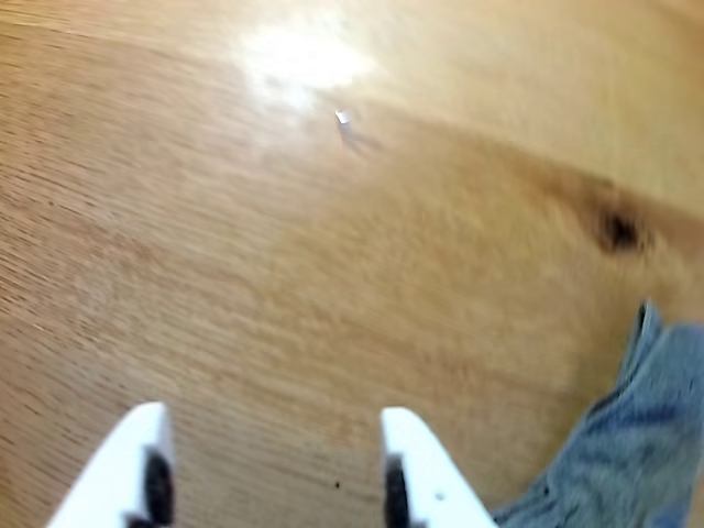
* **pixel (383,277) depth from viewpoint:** 0.178 m
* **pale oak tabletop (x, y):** (329,276)
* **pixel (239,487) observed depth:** 0.156 m
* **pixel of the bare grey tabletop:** not in this picture
